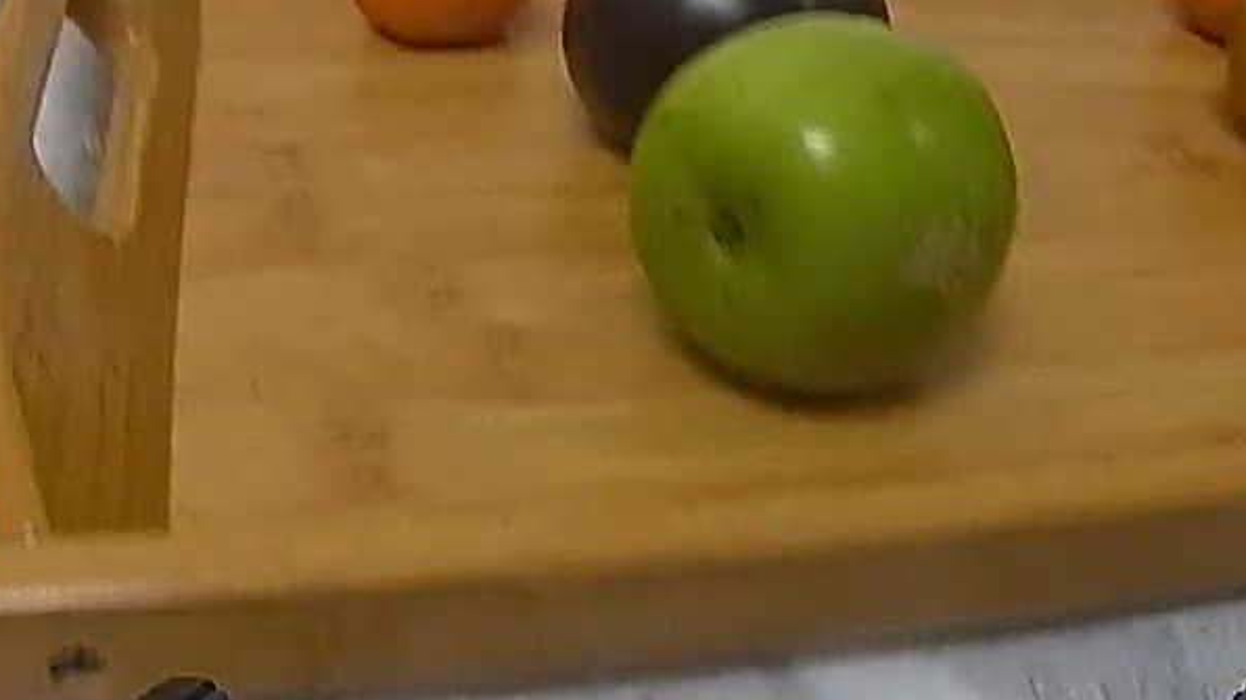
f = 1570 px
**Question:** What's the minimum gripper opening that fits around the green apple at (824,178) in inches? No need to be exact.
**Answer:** 2 inches

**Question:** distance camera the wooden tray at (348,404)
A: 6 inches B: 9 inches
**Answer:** B

